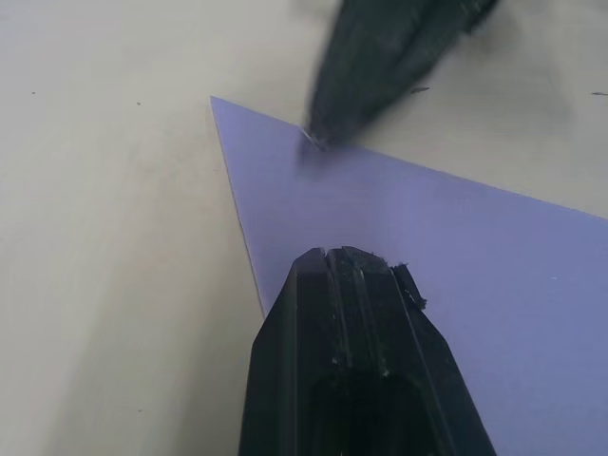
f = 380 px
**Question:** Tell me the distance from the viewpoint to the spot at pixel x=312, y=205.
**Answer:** 10.2 centimetres

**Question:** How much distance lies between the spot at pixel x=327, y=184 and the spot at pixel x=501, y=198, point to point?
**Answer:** 5.4 centimetres

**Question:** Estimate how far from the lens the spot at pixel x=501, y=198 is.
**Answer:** 11.2 centimetres

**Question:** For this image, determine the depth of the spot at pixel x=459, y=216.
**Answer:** 10.8 centimetres

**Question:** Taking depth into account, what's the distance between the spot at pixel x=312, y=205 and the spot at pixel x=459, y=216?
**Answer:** 4.4 centimetres

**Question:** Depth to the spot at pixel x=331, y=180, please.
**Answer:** 10.4 centimetres

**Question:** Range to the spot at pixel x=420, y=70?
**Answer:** 9.5 centimetres

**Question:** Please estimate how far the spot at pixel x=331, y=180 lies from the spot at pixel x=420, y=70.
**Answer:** 3.6 centimetres

